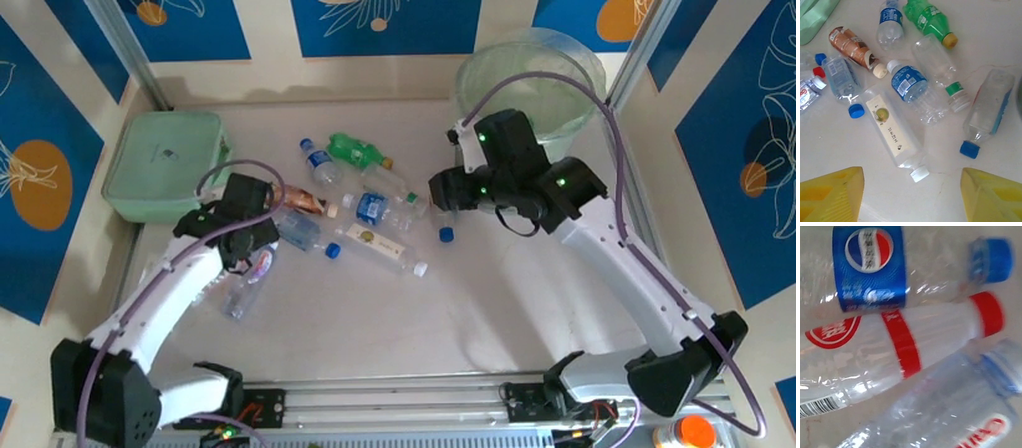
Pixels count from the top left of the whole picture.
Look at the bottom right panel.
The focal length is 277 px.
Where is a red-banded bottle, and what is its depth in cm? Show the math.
Location: (904, 345)
Opposite edges: (823, 325), (848, 405)
Size in pixels = √((848 − 823)² + (405 − 325)²) = 84 px
Real size ≈ 5.0 cm
Distance from the camera = focal length × real size / size in pixels = 277 × 5.0 / 84 = 16.5 cm
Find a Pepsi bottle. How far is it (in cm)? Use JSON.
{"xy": [869, 264], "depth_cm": 15.5}
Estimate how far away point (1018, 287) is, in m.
0.203
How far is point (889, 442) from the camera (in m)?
0.160
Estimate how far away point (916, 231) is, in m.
0.167
